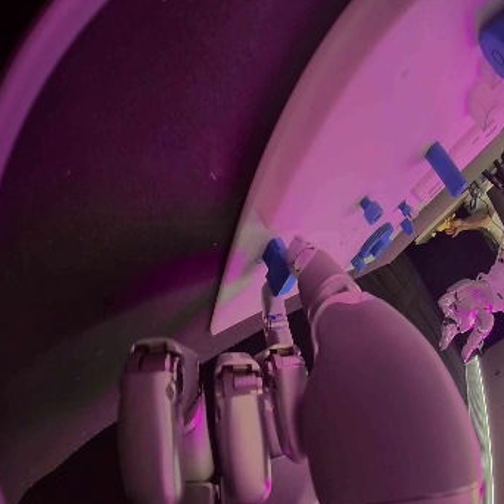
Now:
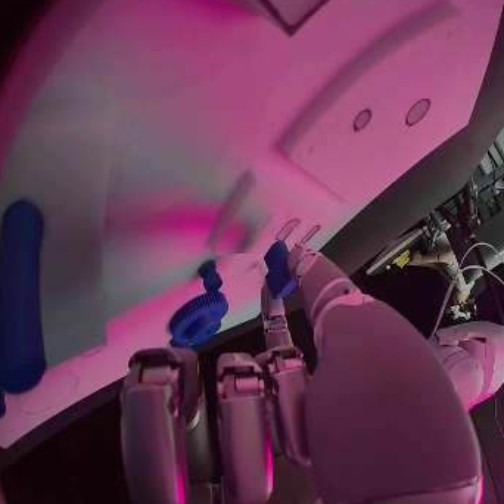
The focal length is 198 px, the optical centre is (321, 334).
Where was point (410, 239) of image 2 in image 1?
[453, 205]
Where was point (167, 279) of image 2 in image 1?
[391, 211]
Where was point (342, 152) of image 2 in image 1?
[463, 157]
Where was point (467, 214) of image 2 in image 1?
out of view
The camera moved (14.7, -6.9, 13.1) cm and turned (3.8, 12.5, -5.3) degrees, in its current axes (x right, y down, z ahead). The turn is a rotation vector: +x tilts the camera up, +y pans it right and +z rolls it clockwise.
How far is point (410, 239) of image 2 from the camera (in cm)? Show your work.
Match in image 1: (453, 205)
Lens distortion: too large to triangulate
Estimated depth ≈ 138.8 cm
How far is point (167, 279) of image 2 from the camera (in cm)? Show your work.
Match in image 1: (391, 211)
Lens distortion: too large to triangulate
Estimated depth ≈ 10.6 cm
